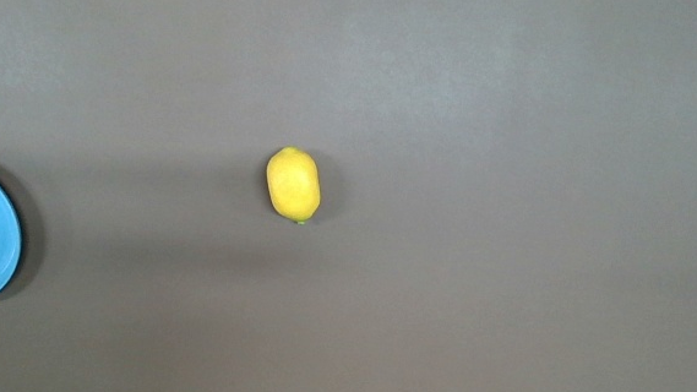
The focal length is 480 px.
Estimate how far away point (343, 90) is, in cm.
55.5
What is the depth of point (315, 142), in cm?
57.1
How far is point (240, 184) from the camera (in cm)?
58.5
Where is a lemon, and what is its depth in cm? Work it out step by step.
Location: (293, 180)
Opposite edges: (288, 146), (299, 224)
Apparent size = sqrt((299 - 288)**2 + (224 - 146)**2) = 79 px
Actual size ~ 9.0 cm
Distance from the camera = focal length * actual size / apparent size = 480 * 9.0 / 79 = 54.7 cm
